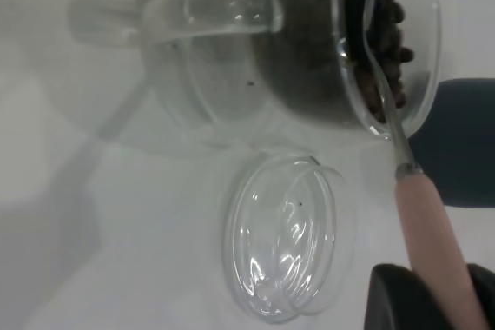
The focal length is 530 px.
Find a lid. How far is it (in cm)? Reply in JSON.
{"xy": [289, 228], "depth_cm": 28.5}
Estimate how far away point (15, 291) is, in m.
0.17
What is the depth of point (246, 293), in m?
0.26
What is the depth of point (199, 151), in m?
0.23
